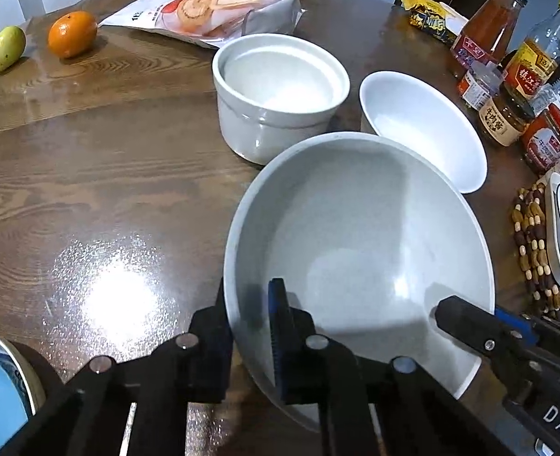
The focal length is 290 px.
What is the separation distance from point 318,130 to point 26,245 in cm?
20.9

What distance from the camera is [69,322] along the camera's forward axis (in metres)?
0.127

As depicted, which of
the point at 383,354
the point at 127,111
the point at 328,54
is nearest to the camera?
the point at 383,354

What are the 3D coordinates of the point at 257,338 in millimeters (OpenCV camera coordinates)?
(-8, 41, 100)

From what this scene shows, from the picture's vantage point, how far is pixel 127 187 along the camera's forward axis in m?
0.168

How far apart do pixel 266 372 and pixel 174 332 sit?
0.238ft

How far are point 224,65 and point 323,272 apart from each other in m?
0.138

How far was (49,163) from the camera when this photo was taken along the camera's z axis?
0.533 feet

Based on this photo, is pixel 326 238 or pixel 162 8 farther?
pixel 162 8

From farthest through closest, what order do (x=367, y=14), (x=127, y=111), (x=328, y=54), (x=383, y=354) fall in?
(x=367, y=14), (x=127, y=111), (x=328, y=54), (x=383, y=354)

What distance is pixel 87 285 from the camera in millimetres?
138

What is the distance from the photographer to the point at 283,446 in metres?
0.124

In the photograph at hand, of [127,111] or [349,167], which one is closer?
[349,167]

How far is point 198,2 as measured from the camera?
19.9cm

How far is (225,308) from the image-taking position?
94 mm

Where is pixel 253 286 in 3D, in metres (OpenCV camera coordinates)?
(-0.011, 0.024, 0.116)

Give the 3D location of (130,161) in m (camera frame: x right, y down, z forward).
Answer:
(-0.105, -0.047, 0.176)

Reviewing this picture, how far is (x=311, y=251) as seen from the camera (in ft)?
0.500

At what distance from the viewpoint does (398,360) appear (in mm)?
71

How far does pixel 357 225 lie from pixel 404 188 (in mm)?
35

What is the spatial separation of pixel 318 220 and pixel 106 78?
0.777 feet

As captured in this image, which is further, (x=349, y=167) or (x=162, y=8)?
(x=162, y=8)

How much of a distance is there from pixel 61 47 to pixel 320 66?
0.896 ft
